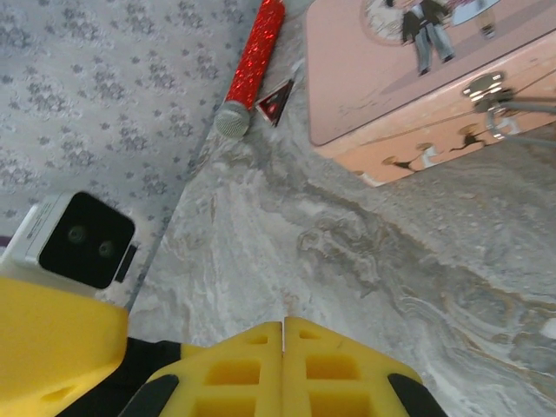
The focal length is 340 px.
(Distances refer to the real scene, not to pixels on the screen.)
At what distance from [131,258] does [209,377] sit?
0.142m

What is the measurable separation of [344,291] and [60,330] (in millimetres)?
256

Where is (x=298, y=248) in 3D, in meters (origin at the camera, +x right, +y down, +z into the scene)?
(0.020, 0.042, 0.357)

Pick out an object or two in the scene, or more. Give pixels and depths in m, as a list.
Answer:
- shackle (519, 105): 0.210 m

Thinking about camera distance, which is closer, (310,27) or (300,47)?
(310,27)

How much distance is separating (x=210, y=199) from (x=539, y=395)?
1.394 feet

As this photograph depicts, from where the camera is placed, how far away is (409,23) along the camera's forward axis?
9.30 inches

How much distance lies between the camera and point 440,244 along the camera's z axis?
0.845ft

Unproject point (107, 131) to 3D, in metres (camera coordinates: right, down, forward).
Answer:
(-0.275, -0.124, 0.540)

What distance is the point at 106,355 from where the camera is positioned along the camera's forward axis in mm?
77

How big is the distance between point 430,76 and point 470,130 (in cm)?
5.5

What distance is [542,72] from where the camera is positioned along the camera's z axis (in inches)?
7.39

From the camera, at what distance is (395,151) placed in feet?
0.852

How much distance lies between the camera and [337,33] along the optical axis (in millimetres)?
288

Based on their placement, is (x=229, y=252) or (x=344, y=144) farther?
(x=229, y=252)

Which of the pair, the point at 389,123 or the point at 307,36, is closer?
the point at 389,123

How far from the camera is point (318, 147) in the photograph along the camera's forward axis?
261 millimetres

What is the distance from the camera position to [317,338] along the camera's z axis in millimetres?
79
